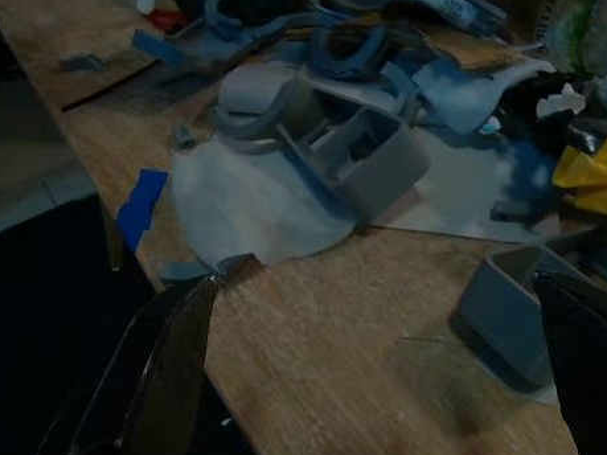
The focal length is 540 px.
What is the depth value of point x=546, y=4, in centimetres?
29.0 centimetres
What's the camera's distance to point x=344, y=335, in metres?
0.214 metres
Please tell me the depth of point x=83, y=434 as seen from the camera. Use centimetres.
6.7 centimetres
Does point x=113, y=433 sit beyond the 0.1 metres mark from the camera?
no
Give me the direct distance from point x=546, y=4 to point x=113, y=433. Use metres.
0.312 metres
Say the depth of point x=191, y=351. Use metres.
0.095 metres
